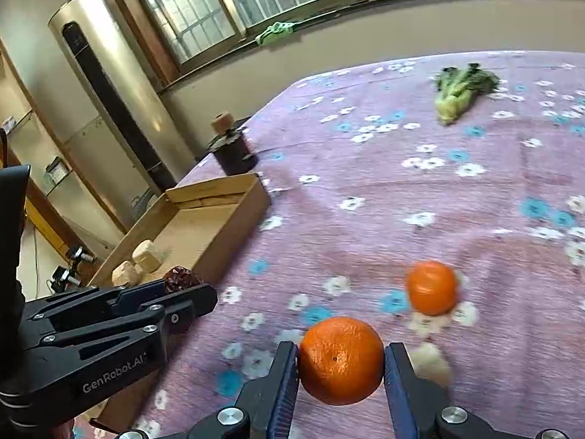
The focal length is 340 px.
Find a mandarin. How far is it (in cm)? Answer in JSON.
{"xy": [341, 360], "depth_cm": 11.1}
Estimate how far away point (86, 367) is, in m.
0.102
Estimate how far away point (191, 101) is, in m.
1.779
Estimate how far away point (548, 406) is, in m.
0.146
